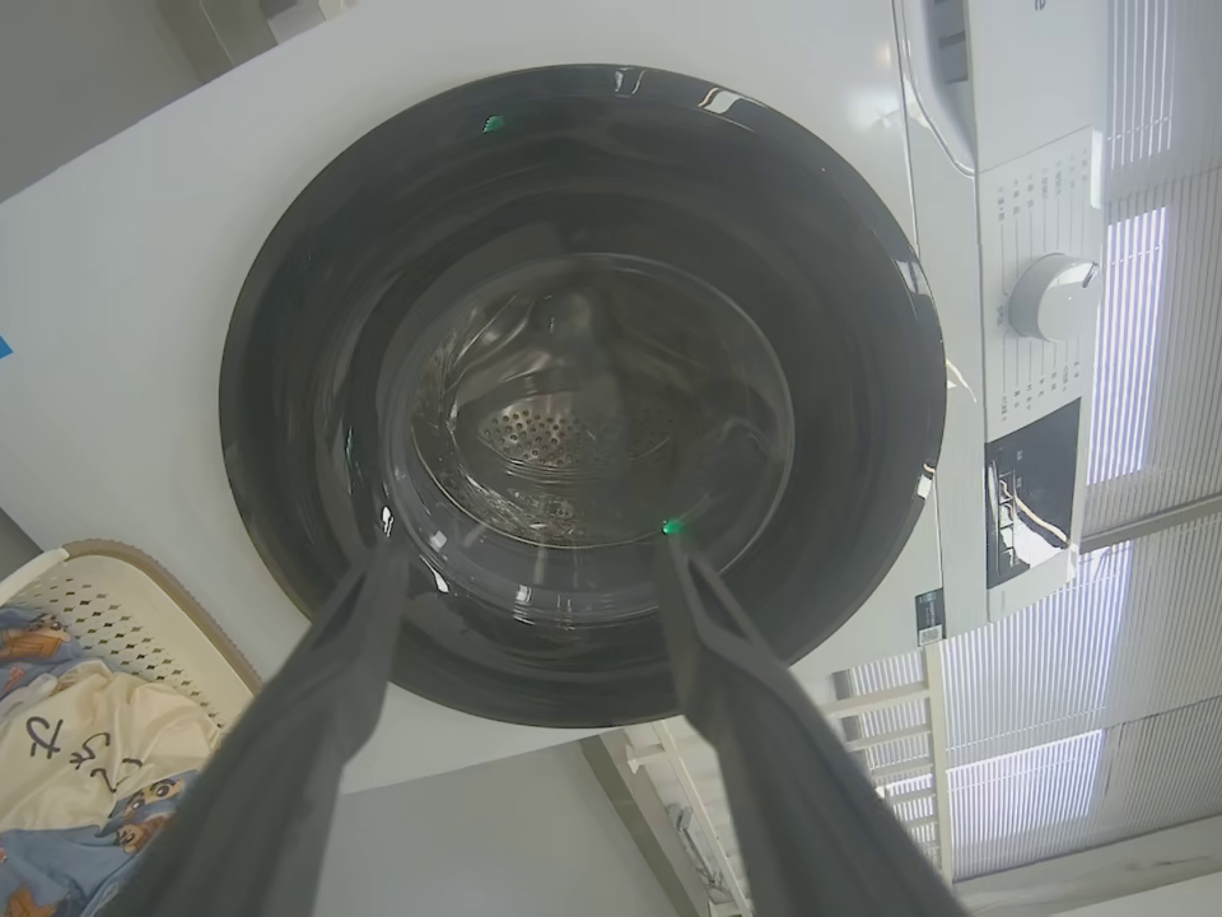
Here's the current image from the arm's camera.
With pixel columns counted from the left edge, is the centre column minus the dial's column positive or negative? negative
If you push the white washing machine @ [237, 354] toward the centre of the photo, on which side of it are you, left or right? left
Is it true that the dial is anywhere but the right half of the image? no
